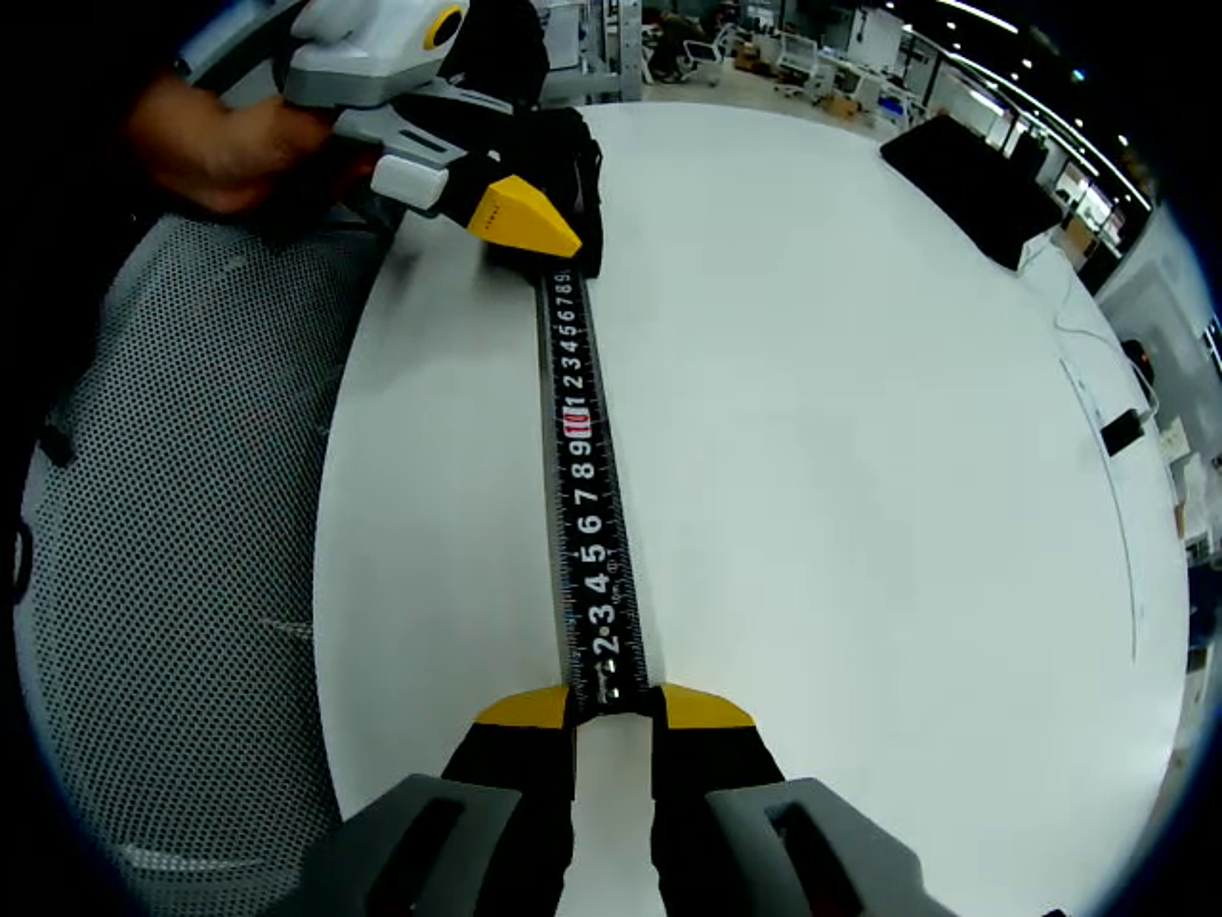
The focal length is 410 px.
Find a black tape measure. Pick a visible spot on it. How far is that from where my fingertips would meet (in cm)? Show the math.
Where the fingertips would meet: at (626, 670), depth ≈ 12.5 cm
Black tape measure: at (596, 587), depth ≈ 11.7 cm
Forward = object depth - fingertip depth = 11.7 - 12.5 = -0.8 cm
Right of the fingertips ≈ -0.9 cm
Down from the fingertips ≈ -3.2 cm
Straight-line distance = √(forward² + right² + down²) = √((-0.8)² + (-0.9)² + (-3.2)²) = 3.4 cm
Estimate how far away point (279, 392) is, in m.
0.161
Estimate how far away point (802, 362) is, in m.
0.173
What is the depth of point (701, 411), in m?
0.164
